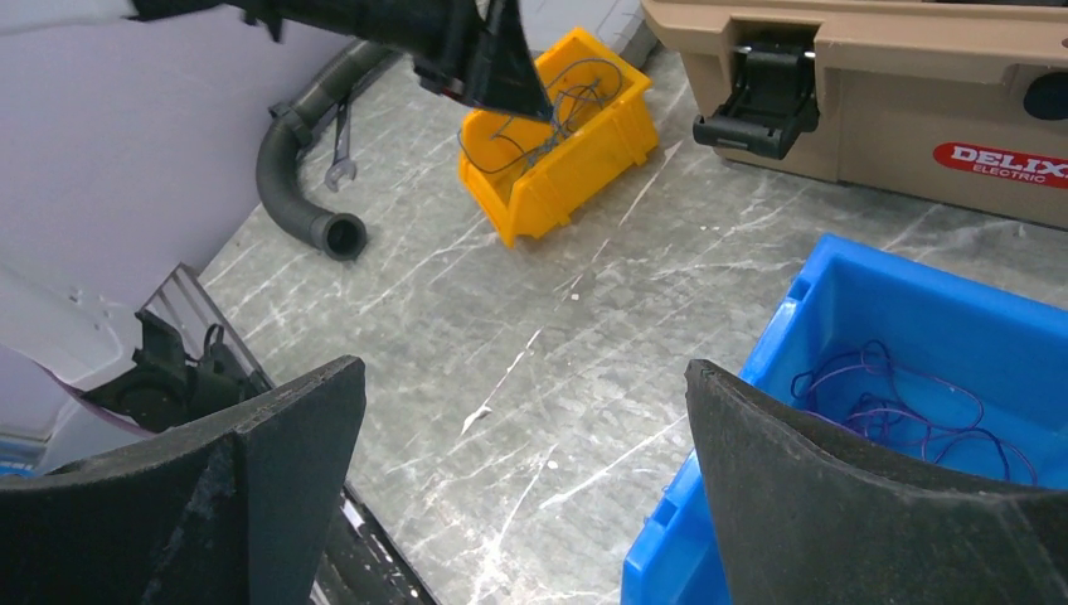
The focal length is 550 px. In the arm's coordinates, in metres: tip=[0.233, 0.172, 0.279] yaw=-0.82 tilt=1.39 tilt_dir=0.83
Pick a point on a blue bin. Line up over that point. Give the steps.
Blue bin: at (932, 290)
Going straight down, the gripper lands at: (702, 505)
Offset right in the image: about 0.140 m
Offset up in the image: about 0.076 m
Image right, in the arm's axes = (cos(yaw), sin(yaw)) = (cos(-0.82), sin(-0.82)) = (0.682, -0.731)
Image up, in the arm's axes = (-sin(yaw), cos(yaw)) = (0.731, 0.682)
Move = offset right * image right + offset up * image up = 0.140 * (0.682, -0.731) + 0.076 * (0.731, 0.682) = (0.151, -0.051) m
Goal = tip + move = (0.233, 0.172) + (0.151, -0.051) = (0.384, 0.121) m
Length of the move = sqrt(0.151^2 + (-0.051)^2) = 0.159 m
Already lined up (within 0.02 m)? 0.159 >= 0.02, so no
